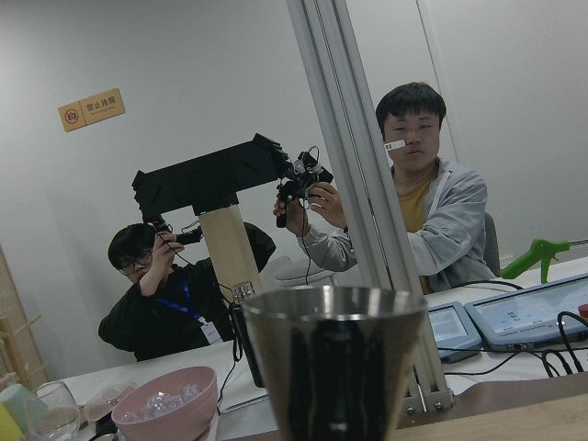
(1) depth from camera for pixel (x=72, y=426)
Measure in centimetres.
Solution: 70.3 cm
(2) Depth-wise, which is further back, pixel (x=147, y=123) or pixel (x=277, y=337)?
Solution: pixel (x=147, y=123)
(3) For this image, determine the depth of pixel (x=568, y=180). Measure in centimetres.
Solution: 224.5 cm
